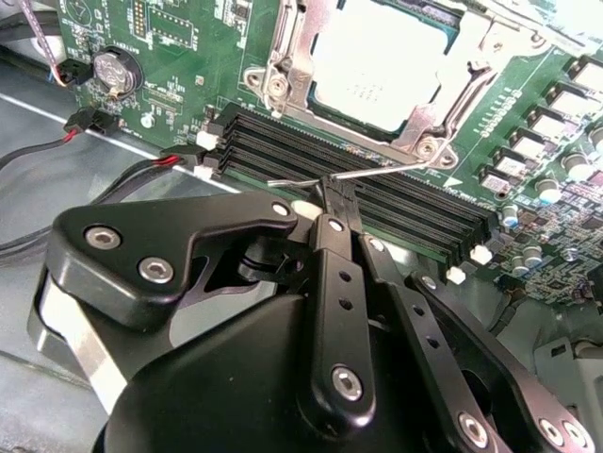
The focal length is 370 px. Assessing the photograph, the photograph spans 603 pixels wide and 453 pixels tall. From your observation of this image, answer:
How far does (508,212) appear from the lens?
6.84 inches

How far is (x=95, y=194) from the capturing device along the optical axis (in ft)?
0.618

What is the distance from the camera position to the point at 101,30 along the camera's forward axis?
169 mm

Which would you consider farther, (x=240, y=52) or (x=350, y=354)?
(x=240, y=52)

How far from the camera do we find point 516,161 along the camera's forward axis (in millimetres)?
153

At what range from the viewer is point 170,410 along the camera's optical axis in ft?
0.176

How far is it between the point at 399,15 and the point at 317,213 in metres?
0.073

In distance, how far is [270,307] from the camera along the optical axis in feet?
0.274

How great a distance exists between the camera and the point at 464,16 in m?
0.122

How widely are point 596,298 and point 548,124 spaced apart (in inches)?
4.00

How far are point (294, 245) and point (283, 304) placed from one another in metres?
0.033

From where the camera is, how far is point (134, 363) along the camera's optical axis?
6.4cm

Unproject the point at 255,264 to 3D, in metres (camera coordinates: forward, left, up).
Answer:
(0.115, 0.014, -0.012)

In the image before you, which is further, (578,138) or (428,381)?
(578,138)

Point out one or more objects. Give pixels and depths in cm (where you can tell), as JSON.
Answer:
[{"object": "silvery cpu cover", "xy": [287, 53], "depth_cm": 14.7}, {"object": "thin wire locking lever", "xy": [395, 169]}, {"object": "pale square cpu", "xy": [377, 67], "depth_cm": 14.0}]

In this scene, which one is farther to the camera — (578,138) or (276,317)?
(578,138)

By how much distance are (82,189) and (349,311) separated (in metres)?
0.165

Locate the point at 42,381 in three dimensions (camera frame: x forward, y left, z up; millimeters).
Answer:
(130, 91, -56)
